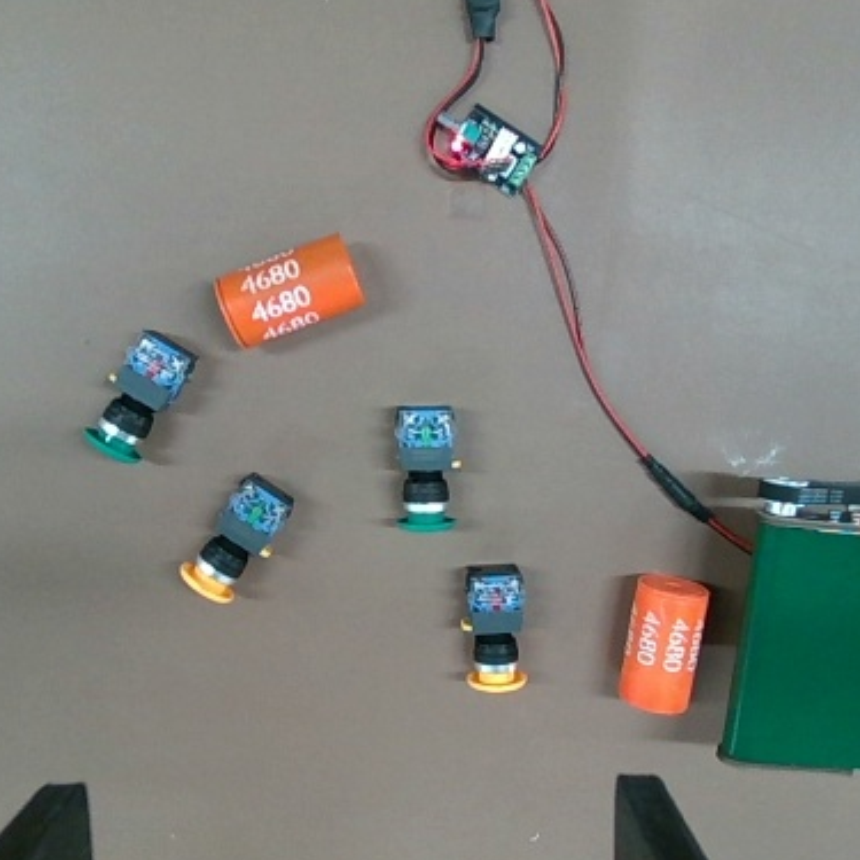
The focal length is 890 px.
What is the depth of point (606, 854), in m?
0.626
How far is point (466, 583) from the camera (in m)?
0.572
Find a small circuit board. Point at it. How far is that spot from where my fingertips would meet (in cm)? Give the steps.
Where the fingertips would meet: pixel (359, 797), depth ≈ 16.4 cm
Small circuit board: pixel (503, 152), depth ≈ 53.4 cm
Ahead = object depth - fingertip depth = 53.4 - 16.4 = 37.0 cm
Right of the fingertips ≈ 6.3 cm
Down from the fingertips ≈ -24.8 cm
Straight-line distance = √(ahead² + right² + down²) = √(37.0² + 6.3² + (-24.8)²) = 45.0 cm
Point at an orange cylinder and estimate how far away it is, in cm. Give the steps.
Location: (303, 285)
Opposite edges: (222, 314), (354, 268)
Size in pixels = √((354 - 222)² + (314 - 268)²) = 140 px
Actual size ≈ 8.1 cm
Depth = focal length · actual size / size in pixels = 890 · 8.1 / 140 = 51.5 cm
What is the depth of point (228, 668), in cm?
59.2
